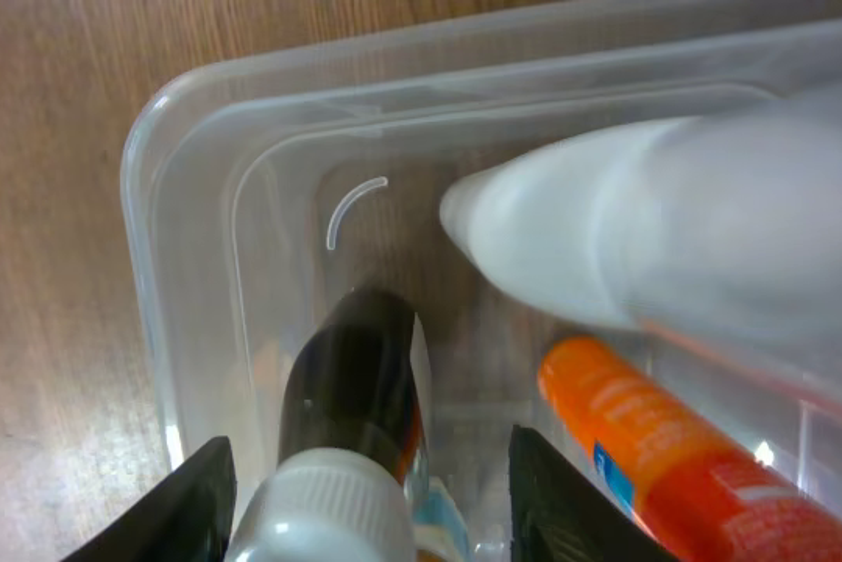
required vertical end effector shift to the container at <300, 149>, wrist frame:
0.039 m up
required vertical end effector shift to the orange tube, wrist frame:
0.009 m down
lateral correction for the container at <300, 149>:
0.018 m left
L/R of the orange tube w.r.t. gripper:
right
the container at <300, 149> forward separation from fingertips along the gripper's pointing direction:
0.108 m
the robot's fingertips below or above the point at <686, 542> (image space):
above
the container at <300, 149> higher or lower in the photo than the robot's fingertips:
higher
